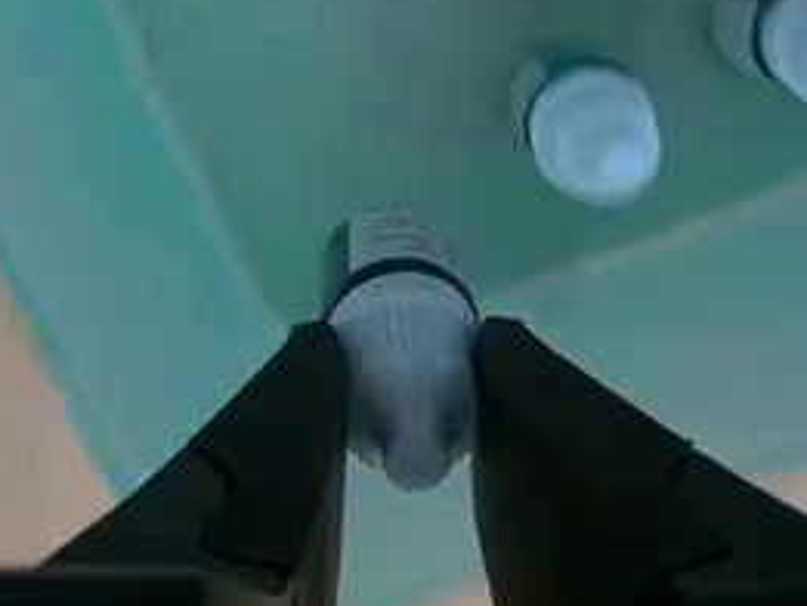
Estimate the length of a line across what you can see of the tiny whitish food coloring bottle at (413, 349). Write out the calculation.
Actual size ~ 1.2 cm
Opposite edges: (344, 349), (471, 349)
Size in pixels = 471 - 344 = 127 px
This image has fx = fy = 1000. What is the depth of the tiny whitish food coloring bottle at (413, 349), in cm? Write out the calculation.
Distance from the camera = focal length * actual size / size in pixels = 1000 * 1.2 / 127 = 9.4 cm
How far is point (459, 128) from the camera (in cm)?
17.6
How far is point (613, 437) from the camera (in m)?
0.076
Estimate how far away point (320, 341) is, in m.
0.097
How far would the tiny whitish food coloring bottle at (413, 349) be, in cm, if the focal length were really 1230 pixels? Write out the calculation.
Distance from the camera = focal length * actual size / size in pixels = 1230 * 1.2 / 127 = 11.6 cm
